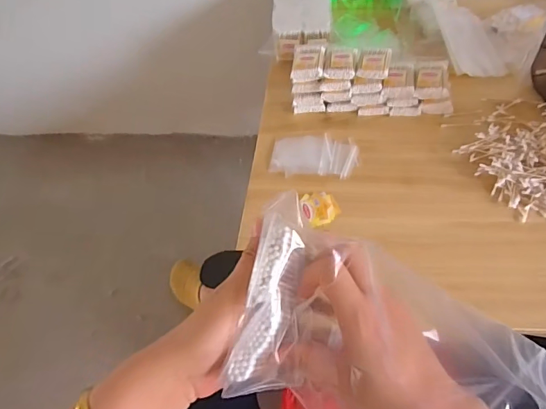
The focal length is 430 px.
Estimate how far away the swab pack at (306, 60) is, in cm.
80.7
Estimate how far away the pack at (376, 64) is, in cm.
79.3
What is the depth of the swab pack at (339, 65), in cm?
79.4
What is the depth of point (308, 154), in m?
0.759
